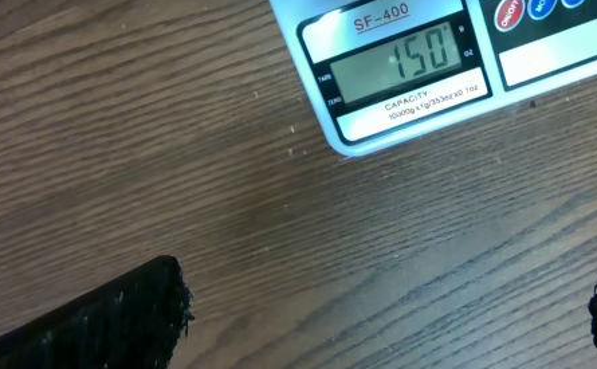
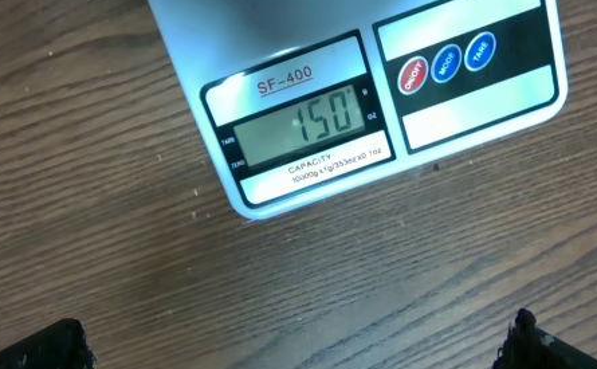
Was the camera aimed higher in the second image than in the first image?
Yes.
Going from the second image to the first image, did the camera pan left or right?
Left.
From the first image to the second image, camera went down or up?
Up.
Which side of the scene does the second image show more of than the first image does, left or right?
Right.
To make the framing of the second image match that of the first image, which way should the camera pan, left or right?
Left.
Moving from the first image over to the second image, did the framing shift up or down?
Up.
